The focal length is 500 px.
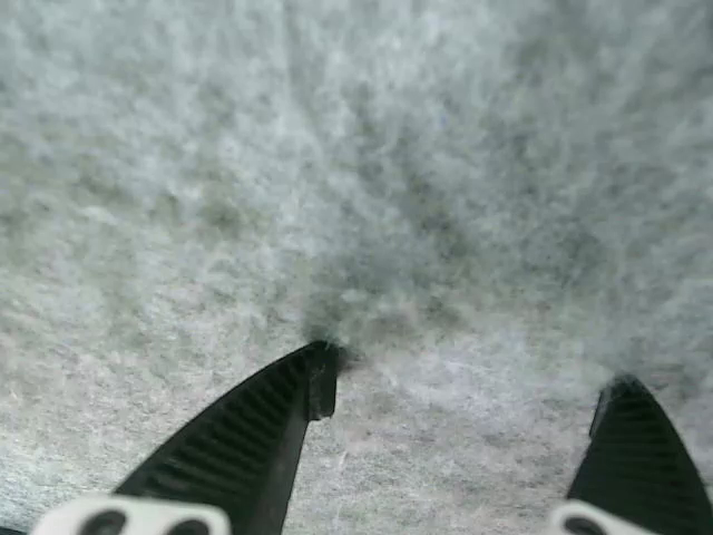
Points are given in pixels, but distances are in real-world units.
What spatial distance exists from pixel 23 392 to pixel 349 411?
0.303 ft

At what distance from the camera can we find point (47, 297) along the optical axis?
10.8cm

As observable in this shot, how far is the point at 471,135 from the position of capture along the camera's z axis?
0.070 metres

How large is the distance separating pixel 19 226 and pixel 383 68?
7.5 centimetres

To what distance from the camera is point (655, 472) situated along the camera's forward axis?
8.4cm

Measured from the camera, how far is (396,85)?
6.6 centimetres

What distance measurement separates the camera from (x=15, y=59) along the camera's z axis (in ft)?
0.228

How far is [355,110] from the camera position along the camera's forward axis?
0.069 metres

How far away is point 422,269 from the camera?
0.293 feet

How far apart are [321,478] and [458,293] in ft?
0.314

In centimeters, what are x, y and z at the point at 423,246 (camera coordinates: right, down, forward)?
(1.0, -0.4, 8.5)

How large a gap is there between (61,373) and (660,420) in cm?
14.0

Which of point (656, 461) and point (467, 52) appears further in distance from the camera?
point (656, 461)

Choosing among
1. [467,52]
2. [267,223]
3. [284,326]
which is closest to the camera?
[467,52]

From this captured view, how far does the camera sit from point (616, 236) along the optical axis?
0.079 meters

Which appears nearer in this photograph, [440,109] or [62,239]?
[440,109]

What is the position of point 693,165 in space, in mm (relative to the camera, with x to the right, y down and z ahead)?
(45, -14, 69)

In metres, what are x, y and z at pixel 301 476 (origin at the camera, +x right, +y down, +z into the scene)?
(-0.021, 0.066, 0.159)

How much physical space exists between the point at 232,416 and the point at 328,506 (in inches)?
3.99

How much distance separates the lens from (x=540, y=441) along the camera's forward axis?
0.127 m

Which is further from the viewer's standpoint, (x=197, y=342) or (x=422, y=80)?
(x=197, y=342)

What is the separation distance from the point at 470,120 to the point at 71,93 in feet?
0.187

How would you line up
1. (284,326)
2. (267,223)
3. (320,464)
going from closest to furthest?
(267,223) → (284,326) → (320,464)
